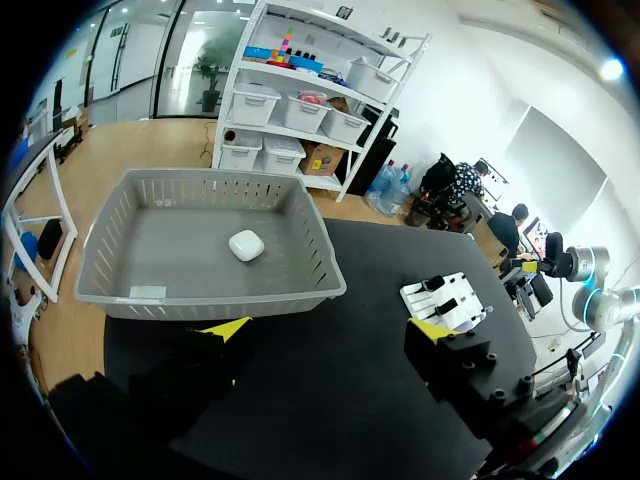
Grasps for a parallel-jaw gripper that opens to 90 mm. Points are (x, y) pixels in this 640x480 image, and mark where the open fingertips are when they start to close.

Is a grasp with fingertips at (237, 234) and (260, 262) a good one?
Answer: Yes

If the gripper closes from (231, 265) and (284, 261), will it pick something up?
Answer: No

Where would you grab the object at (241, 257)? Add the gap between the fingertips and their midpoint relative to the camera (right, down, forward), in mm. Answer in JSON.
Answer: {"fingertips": [[218, 244], [268, 242]], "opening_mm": 85, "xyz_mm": [-140, -2, 325]}

